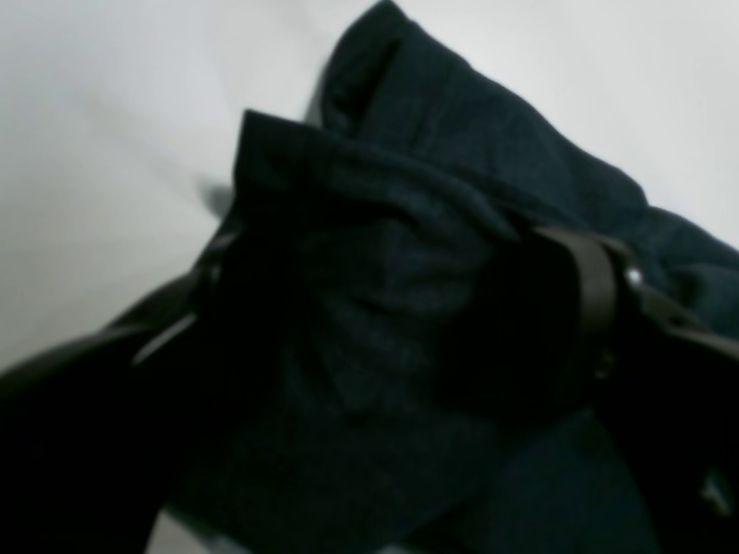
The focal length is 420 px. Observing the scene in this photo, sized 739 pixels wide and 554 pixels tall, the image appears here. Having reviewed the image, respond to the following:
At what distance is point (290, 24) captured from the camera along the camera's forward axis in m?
0.128

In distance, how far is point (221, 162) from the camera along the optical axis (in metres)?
0.116

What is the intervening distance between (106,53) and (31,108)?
23mm

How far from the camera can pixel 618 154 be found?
150mm

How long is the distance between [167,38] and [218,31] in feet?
0.044

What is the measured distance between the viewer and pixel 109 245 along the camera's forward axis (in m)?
0.110

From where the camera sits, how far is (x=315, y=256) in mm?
104

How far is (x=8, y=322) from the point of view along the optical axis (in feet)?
0.341

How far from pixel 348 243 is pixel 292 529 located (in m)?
0.067

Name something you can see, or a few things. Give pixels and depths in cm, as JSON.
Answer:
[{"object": "smooth white worktop", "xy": [60, 155], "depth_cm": 11.1}]

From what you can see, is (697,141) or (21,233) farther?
(697,141)

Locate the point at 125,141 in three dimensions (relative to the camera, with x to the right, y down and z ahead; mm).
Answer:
(-63, -35, 114)

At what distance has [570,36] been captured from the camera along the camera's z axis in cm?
15.1

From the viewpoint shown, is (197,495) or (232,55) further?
(232,55)

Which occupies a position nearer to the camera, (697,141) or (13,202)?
(13,202)

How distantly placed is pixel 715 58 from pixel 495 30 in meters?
0.108

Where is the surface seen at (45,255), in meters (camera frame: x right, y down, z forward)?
(-0.078, -0.005, 0.107)

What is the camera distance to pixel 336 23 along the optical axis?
129 mm
